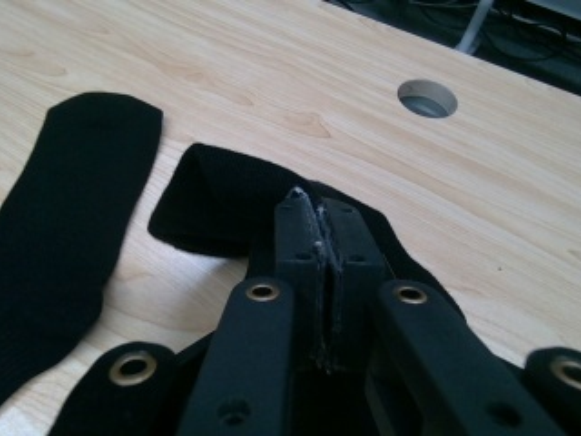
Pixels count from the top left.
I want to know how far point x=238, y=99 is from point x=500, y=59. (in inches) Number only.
60.2
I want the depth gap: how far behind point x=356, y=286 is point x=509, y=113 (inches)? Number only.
9.6
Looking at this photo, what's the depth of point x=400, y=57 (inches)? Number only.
14.2
